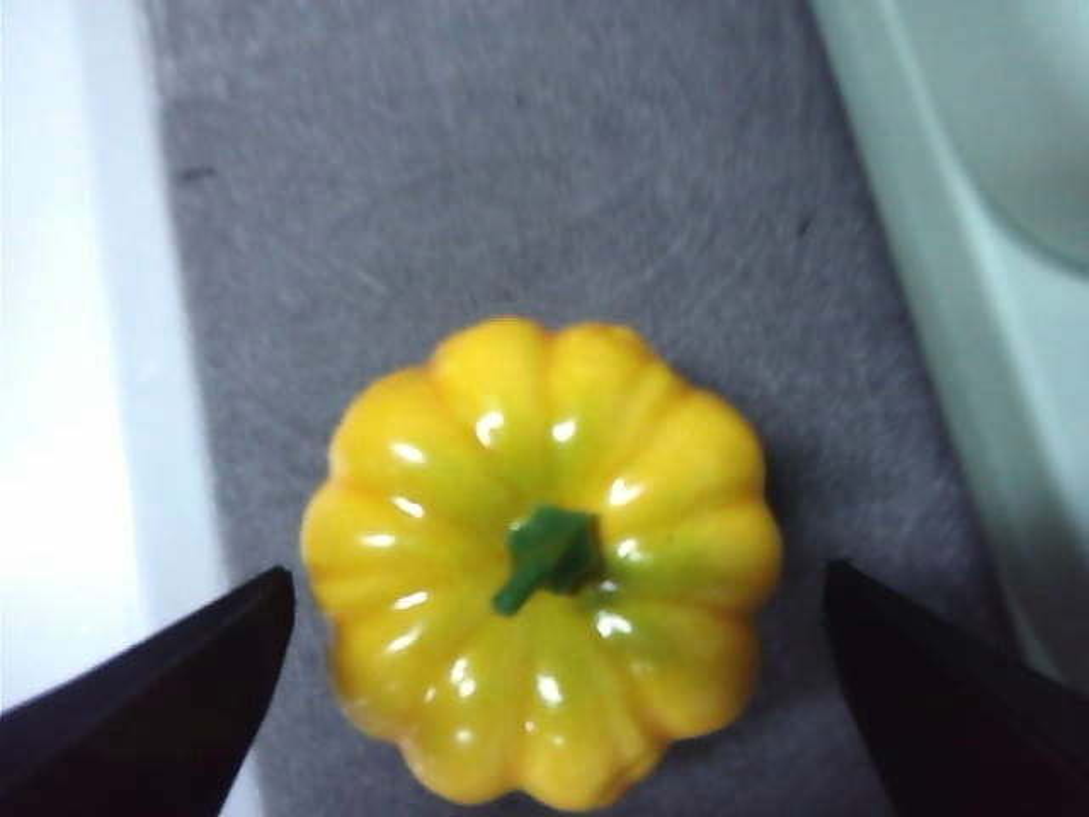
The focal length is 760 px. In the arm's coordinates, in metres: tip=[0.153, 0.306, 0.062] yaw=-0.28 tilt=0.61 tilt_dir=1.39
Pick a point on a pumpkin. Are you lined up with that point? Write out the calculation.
Pumpkin: pixel (541, 554)
Going straight down, the gripper lands at: (564, 590)
Error right in the image ≈ -0.002 m
Error up in the image ≈ 0.005 m
Image right, in the arm's axes = (cos(yaw), sin(yaw)) = (cos(-0.28), sin(-0.28)) = (0.961, -0.276)
Image up, in the arm's axes = (-sin(yaw), cos(yaw)) = (0.276, 0.961)
Move = error right * image right + error up * image up = -0.002 * (0.961, -0.276) + 0.005 * (0.276, 0.961) = (-0.001, 0.005) m
Goal = tip + move = (0.153, 0.306) + (-0.001, 0.005) = (0.152, 0.311) m
Length of the move = sqrt((-0.001)^2 + 0.005^2) = 0.005 m
Lined up (within 0.02 m)? 0.005 < 0.02, so yes
